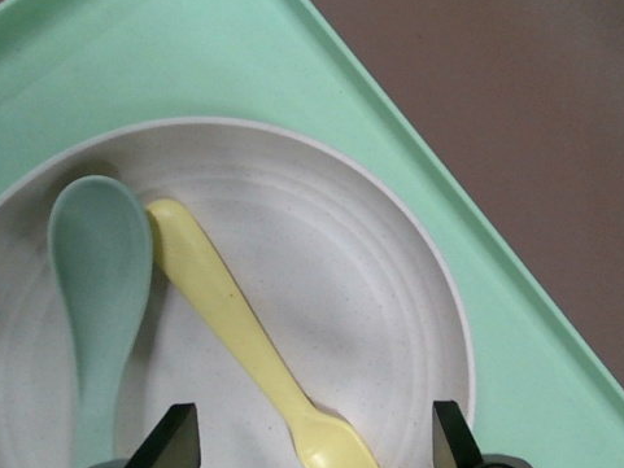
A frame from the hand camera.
[request] What is the fork at pixel (334, 453)'s position relative to the fingertips, in the tool frame?
A: 0 cm to the right, then 3 cm up, then 3 cm forward
B: 0 cm to the right, then 3 cm down, then 3 cm forward
[reply] B: 0 cm to the right, then 3 cm down, then 3 cm forward
[request] Horizontal alignment with the tray at pixel (155, 25) requires moving which way, left or right?
A: left
B: right
[reply] A: left
[request] What is the up/down distance the TCP must travel in the tool frame to align with the plate at pixel (344, 280)?
A: 4 cm up
B: 4 cm down
[reply] A: 4 cm up
[request] Which one, up or down in the camera frame, makes the tool point straight at the tray at pixel (155, 25)?
A: down
B: up
[reply] B: up
[request] gripper pushed 9.6 cm where it points... still short of the plate at pixel (344, 280)?
A: Yes
B: No
[reply] B: No
[request] how much left or right till im lined up with the plate at pixel (344, 280)
Measure in centimeters. No need to be exact.
[reply] 1 cm to the right.
